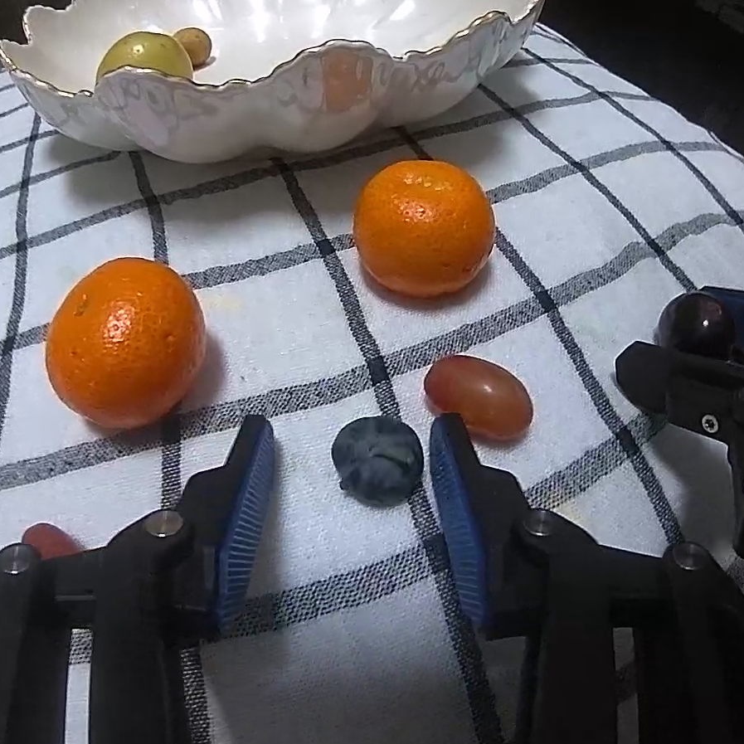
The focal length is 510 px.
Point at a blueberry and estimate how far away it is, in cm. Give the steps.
Position in the image: (378, 457)
Edge pixels: (377, 415), (377, 506)
Size in the image = 506 - 415 = 91 px
Actual size ≈ 2.2 cm
Depth = focal length · actual size / size in the image = 510 · 2.2 / 91 = 12.3 cm
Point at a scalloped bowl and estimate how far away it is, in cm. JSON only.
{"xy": [474, 61], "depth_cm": 17.1}
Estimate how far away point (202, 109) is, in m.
0.15
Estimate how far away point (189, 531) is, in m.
0.07
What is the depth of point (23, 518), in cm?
11.0
